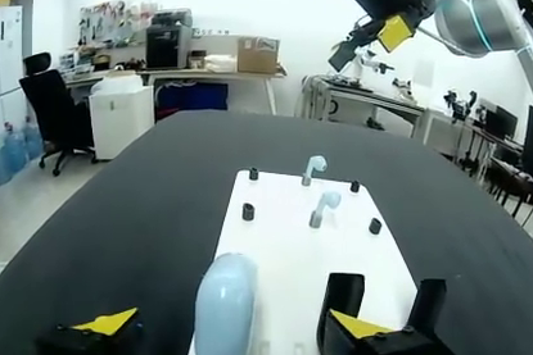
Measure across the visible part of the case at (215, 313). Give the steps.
Physical size ≈ 2.2 cm
Opposite edges: (195, 311), (251, 317)
Size in pixels = √((251 − 195)² + (317 − 311)²) = 56 px
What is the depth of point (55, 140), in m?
2.018
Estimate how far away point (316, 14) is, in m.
2.196
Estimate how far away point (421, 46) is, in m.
2.106
